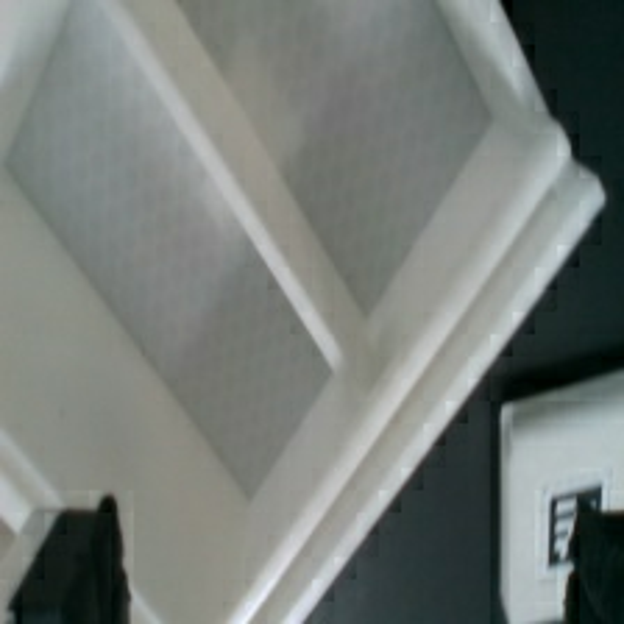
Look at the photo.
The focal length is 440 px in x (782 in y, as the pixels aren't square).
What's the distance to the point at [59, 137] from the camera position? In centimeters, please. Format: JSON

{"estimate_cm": 15.2}

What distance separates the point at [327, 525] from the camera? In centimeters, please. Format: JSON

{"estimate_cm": 12.5}

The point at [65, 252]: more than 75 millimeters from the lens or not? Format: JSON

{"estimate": true}

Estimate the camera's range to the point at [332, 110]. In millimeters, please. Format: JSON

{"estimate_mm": 151}

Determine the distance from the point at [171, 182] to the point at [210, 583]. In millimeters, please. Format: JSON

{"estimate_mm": 81}

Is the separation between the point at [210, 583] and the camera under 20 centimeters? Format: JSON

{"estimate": true}

